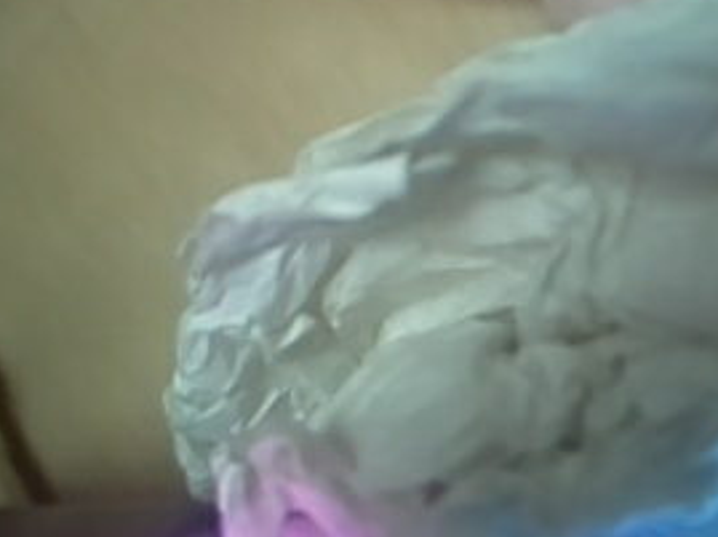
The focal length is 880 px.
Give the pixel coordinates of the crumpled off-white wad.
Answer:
(529, 402)

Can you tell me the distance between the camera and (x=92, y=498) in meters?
0.081

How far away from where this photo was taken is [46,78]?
3.31 inches

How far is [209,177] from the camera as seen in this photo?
0.080m

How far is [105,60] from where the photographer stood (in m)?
0.083

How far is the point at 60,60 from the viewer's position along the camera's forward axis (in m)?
0.084

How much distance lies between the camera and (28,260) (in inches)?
3.28

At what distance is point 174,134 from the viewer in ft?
0.267

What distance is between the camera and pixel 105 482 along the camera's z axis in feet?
0.264
